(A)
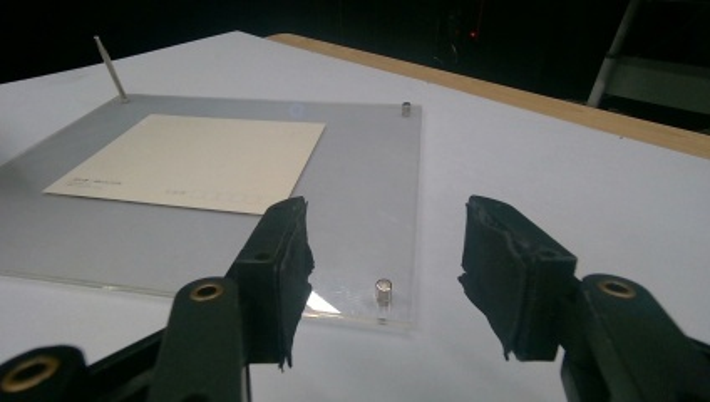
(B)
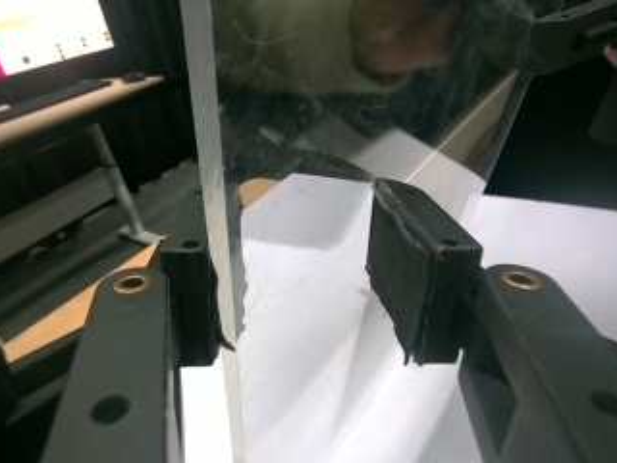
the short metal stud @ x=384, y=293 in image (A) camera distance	7.3 inches
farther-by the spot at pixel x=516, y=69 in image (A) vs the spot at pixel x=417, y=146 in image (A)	53.2 inches
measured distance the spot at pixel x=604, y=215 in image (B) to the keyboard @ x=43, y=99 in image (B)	63.2 inches
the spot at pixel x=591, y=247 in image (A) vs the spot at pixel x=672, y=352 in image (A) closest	the spot at pixel x=672, y=352 in image (A)
